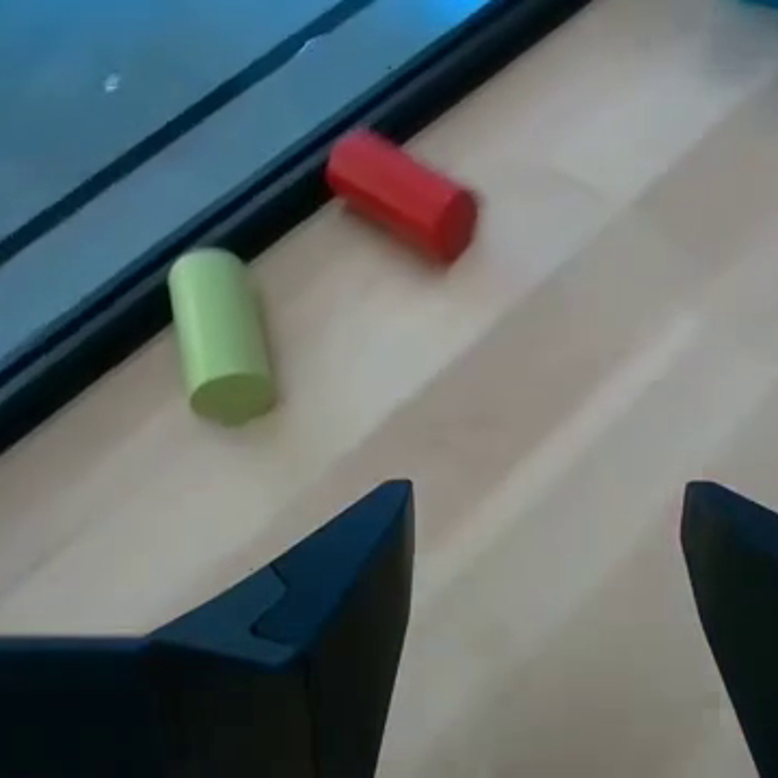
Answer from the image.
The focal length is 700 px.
If every pixel's x is replaced by image width minus x, does the green cylinder seen at (221, 336) then sit to the right or left of the red cylinder seen at (403, 195)? -> right
If I flick the green cylinder seen at (221, 336) sideways toward whichever left-or-right border of the image is closest, does it go right or left? -> left
